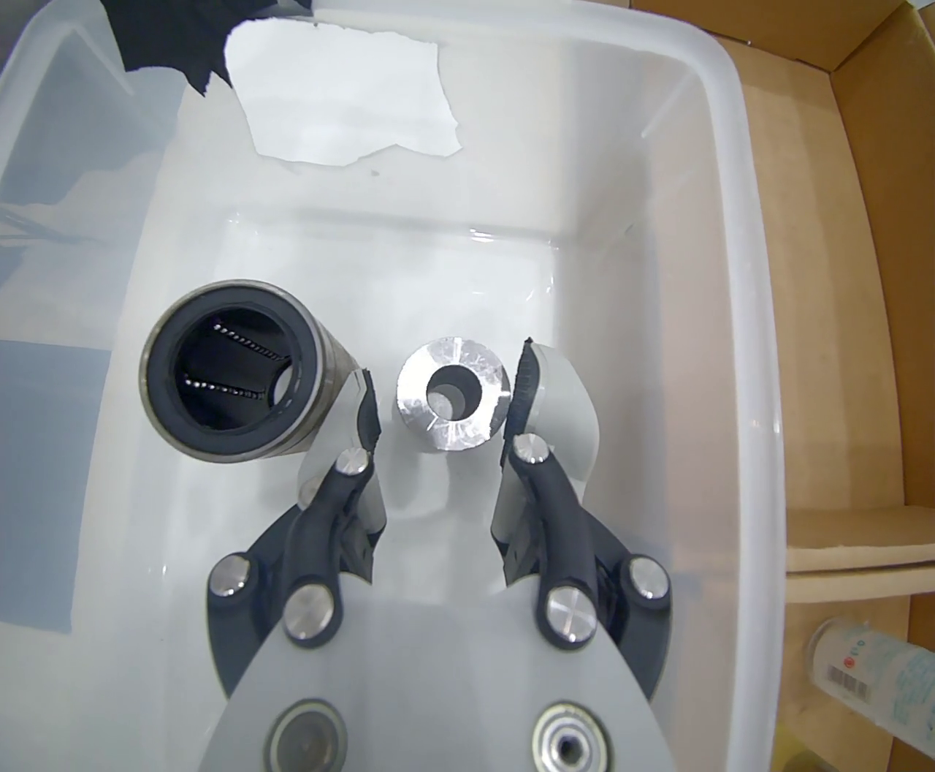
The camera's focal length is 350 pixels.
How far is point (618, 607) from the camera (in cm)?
6.5
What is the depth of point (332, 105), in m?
0.116
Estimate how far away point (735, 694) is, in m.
0.066
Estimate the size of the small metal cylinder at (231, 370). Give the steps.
True size ≈ 5.3 cm
Edges: (157, 323), (318, 425)
Size in the image = sqrt((318 - 157)^2 + (425 - 323)^2) = 191 px
